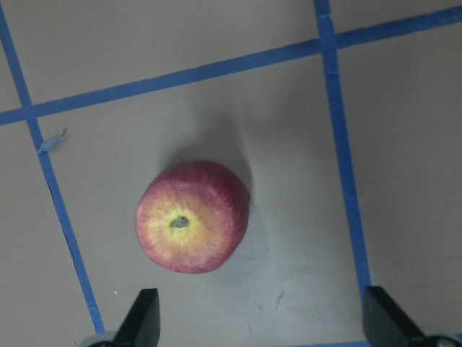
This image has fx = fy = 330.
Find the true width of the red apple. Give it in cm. 6.6 centimetres
